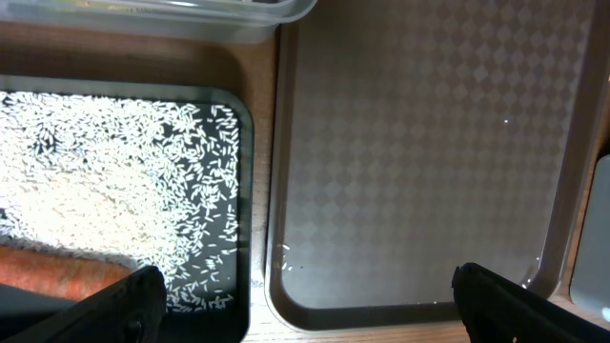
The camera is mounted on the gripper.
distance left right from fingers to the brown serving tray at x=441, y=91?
right: 11.5 centimeters
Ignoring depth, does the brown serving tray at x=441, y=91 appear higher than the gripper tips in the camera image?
yes
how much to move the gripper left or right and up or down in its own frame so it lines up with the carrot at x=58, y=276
left: 16.7 centimeters and down: 8.2 centimeters
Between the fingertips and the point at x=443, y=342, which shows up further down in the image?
the point at x=443, y=342
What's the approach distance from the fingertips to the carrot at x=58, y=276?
8.3 centimeters
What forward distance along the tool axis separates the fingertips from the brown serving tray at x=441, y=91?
19.7 centimeters
